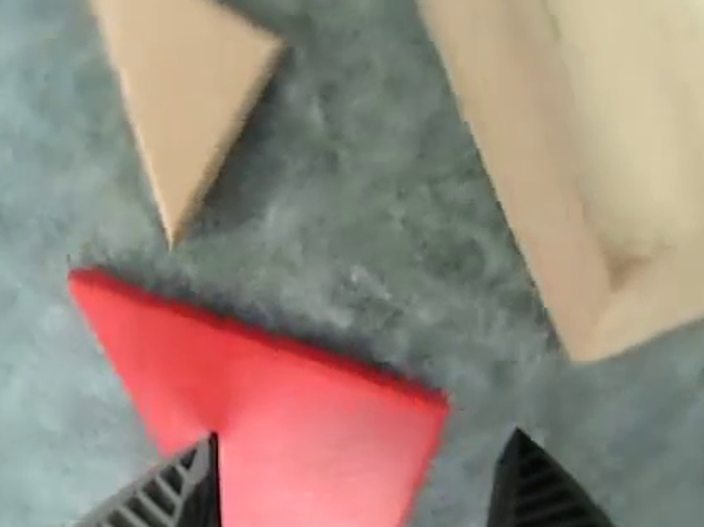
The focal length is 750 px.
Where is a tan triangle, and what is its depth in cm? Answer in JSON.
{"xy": [180, 70], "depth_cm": 11.3}
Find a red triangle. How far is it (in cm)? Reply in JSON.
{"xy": [290, 462], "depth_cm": 13.9}
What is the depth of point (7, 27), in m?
0.116
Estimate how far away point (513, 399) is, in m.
0.141
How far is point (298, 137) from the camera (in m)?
0.124
